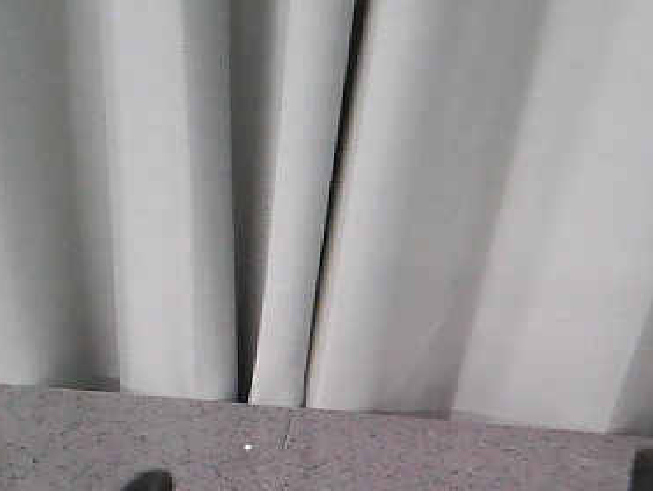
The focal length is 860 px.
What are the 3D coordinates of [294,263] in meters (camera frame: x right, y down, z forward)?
(-0.022, 0.012, 0.597)

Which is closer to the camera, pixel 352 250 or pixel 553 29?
pixel 553 29

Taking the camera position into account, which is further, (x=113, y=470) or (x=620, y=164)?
(x=113, y=470)

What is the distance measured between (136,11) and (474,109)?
215 mm

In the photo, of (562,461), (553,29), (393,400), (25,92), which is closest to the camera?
(553,29)

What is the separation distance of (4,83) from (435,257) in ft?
0.99

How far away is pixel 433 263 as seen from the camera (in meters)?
0.62

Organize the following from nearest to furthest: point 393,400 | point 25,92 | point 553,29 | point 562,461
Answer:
point 553,29, point 25,92, point 562,461, point 393,400

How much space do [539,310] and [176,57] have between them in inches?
12.28

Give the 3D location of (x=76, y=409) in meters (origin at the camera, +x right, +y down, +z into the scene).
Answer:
(-0.183, 0.121, 0.654)

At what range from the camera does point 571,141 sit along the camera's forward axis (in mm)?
570

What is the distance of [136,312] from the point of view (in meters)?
0.65

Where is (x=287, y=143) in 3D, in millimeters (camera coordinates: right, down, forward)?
(-24, -64, 552)

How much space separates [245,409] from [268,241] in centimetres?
14.2

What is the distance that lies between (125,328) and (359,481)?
0.21 m

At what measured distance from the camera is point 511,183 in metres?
0.60

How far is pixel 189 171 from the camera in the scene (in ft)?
1.84

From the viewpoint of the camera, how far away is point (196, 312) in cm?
62.5

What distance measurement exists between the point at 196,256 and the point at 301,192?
0.291 ft

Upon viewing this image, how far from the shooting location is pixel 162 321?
64.2 cm

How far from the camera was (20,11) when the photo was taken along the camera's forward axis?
1.823ft

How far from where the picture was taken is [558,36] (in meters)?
0.55
